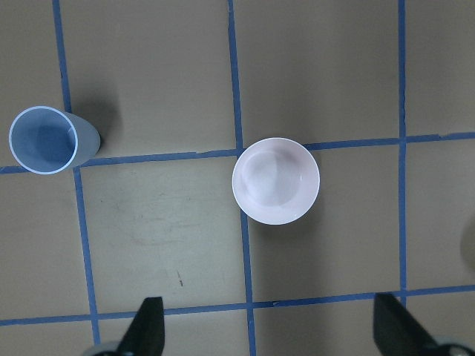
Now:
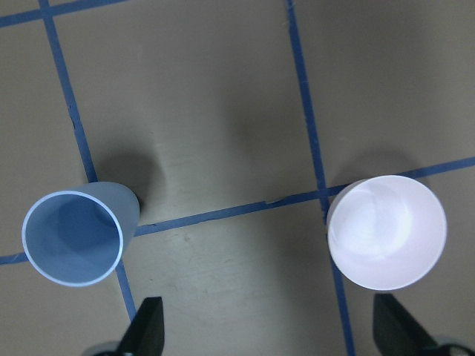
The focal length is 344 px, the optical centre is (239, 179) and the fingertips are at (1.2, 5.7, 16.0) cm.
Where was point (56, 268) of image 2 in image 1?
[28, 161]
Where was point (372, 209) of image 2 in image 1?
[274, 168]
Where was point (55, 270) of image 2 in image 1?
[27, 161]
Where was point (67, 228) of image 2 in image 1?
[43, 143]
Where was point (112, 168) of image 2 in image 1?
[84, 111]
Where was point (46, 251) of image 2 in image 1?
[24, 151]
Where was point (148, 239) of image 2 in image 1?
[103, 169]
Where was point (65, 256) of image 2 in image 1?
[37, 159]
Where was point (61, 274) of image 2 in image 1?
[31, 166]
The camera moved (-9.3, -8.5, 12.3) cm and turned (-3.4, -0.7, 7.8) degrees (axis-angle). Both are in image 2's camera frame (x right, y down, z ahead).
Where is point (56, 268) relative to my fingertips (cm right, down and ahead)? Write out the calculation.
In image 1: (28, 161)
Lens distortion: small
With the camera's turn undone = (28, 161) rotated by (3.4, 0.7, -7.8) degrees = (31, 169)
Parallax in y = 169 - 268 = -99 px
Pixels from centre = 169 - 179 = -10 px
Depth = (focal length · move down - pixels from centre · move ahead) / parallax = (344 · (-8.5) - (-10) · 12.3) / (-99) = (-2924 - (-123)) / (-99) = -2801 / (-99) = 28.3 cm
Right of the camera = (x - centre x) · depth / focal length = (56 - 239) · 28.3 / 344 = -15.1 cm
Down from the camera = (y - centre y) · depth / focal length = (268 - 179) · 28.3 / 344 = 7.3 cm
Offset = (right, down, depth) - fingertips = (-15.1, 7.3, 28.3) - (1.2, 5.7, 16.0) = (-16.3, 1.6, 12.3) cm
Between the fingers? no
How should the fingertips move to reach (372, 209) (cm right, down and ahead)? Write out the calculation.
In image 1: (274, 168)
Lens distortion: small
With the camera's turn undone = (274, 168) rotated by (3.4, 0.7, -7.8) degrees = (275, 143)
Parallax in x = 275 - 372 = -97 px
Pixels from centre = 275 - 239 = 36 px
Depth = (focal length · move right - pixels from centre · move ahead) / parallax = (344 · (-9.3) - 36 · 12.3) / (-97) = (-3199.2 - 442.8) / (-97) = -3642 / (-97) = 37.5 cm
Right of the camera = (x - centre x) · depth / focal length = (372 - 239) · 37.5 / 344 = 14.5 cm
Down from the camera = (y - centre y) · depth / focal length = (209 - 179) · 37.5 / 344 = 3.3 cm
Offset = (right, down, depth) - fingertips = (14.5, 3.3, 37.5) - (1.2, 5.7, 16.0) = (13.3, -2.4, 21.5) cm
Between the fingers? no
